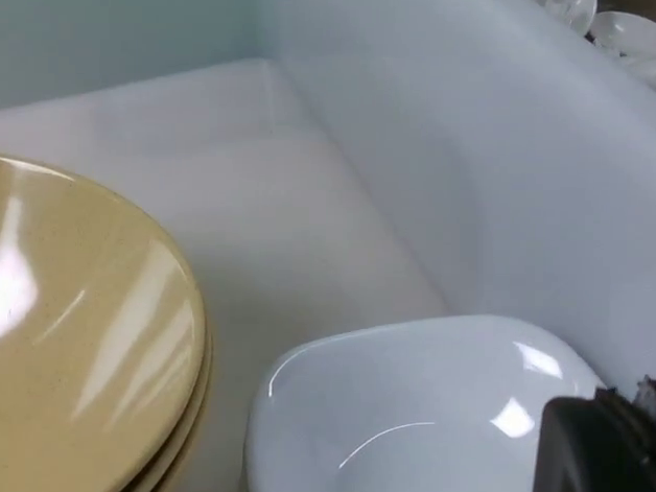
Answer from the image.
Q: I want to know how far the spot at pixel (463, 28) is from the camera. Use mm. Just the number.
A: 382
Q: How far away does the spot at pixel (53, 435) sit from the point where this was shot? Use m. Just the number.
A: 0.338
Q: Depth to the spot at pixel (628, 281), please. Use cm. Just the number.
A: 31.8
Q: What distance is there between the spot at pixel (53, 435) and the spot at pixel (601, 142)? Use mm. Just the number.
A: 215
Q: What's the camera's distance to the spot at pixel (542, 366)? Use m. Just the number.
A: 0.335
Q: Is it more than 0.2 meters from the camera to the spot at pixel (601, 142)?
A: Yes.
